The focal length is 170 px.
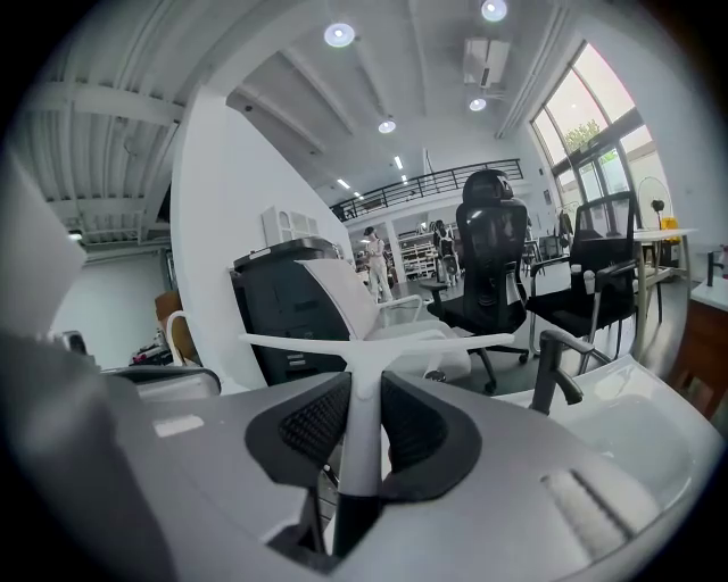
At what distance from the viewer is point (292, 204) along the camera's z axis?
2563 millimetres

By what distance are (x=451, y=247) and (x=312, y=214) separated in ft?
9.138

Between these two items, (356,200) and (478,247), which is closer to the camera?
(478,247)

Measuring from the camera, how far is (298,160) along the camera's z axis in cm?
468.8

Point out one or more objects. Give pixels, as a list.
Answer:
- blade (455, 338)
- handle (361, 438)

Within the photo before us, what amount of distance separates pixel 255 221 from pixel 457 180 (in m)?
5.504

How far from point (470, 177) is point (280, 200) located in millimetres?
2570

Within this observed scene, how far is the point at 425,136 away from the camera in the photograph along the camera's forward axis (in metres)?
3.968

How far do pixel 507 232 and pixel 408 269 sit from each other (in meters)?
5.188

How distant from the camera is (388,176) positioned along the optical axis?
5.315 metres

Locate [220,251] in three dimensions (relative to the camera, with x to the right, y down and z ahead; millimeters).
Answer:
(-765, -194, 729)

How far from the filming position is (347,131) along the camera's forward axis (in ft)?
13.310

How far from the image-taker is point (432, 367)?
1.662ft

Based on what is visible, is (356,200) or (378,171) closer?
(378,171)

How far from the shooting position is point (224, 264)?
0.750 meters

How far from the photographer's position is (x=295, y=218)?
2363 mm

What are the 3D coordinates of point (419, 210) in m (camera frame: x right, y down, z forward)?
(1.680, -2.475, 5.043)

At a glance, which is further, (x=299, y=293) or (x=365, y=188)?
(x=365, y=188)
